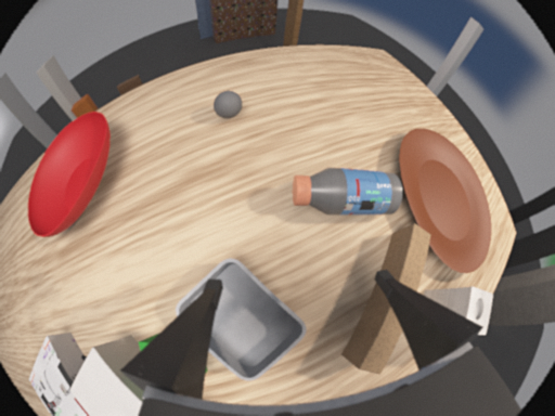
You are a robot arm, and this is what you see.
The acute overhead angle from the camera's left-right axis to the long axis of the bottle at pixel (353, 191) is 1 degree.
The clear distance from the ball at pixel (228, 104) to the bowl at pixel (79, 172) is 14.8 cm.
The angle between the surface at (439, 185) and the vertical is 90 degrees.
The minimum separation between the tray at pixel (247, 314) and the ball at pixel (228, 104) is 17.9 cm.
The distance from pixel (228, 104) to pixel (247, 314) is 23.9 cm.
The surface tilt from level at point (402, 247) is 89 degrees.
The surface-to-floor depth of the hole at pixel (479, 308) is 0.7 cm.
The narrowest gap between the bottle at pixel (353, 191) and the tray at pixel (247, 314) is 7.4 cm.
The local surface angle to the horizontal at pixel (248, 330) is 0 degrees.
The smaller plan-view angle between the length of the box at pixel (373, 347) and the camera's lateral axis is 61 degrees.
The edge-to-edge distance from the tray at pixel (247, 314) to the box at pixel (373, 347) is 5.7 cm.
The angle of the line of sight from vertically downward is 21 degrees.
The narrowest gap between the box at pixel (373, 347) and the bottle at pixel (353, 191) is 2.0 cm.
